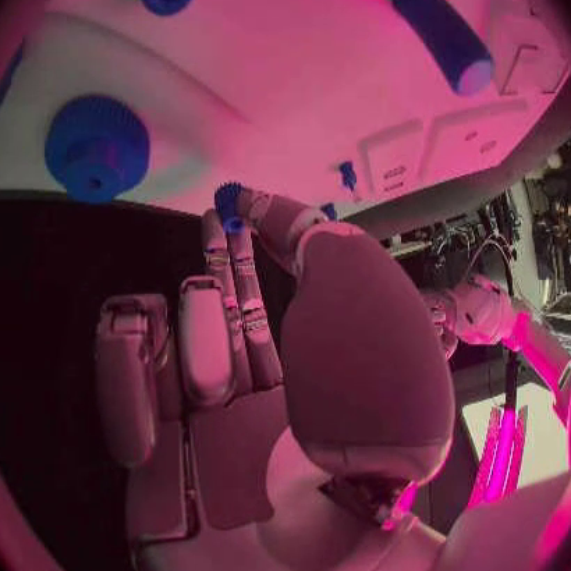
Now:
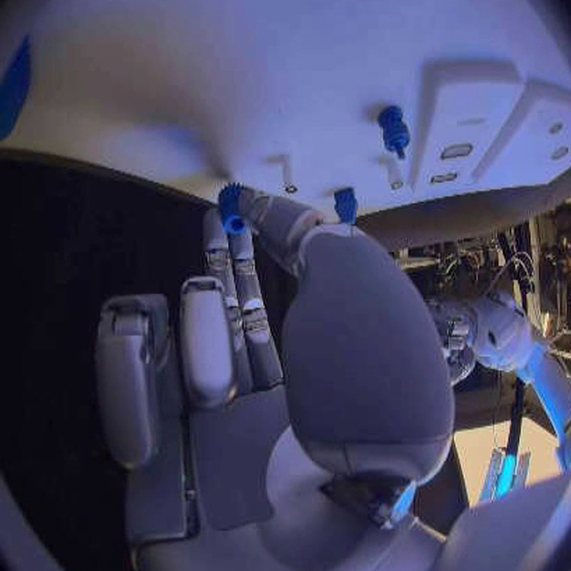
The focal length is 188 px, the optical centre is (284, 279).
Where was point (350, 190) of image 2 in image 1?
[331, 204]
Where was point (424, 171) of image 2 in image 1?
[376, 187]
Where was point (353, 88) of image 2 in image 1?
[321, 160]
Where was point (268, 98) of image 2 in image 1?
[276, 172]
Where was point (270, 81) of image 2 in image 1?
[278, 166]
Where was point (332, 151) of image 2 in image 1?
[313, 188]
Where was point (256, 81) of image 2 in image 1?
[271, 167]
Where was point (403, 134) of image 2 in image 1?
[352, 178]
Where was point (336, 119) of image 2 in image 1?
[314, 174]
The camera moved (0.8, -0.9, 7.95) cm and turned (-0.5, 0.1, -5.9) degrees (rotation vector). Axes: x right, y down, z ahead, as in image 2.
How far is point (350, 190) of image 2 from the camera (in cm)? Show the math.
Same point in image 1: (331, 204)
Lens distortion: too large to triangulate
Depth ≈ 15.5 cm
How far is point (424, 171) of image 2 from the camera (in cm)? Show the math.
Same point in image 1: (376, 187)
Lens distortion: too large to triangulate
Depth ≈ 11.2 cm
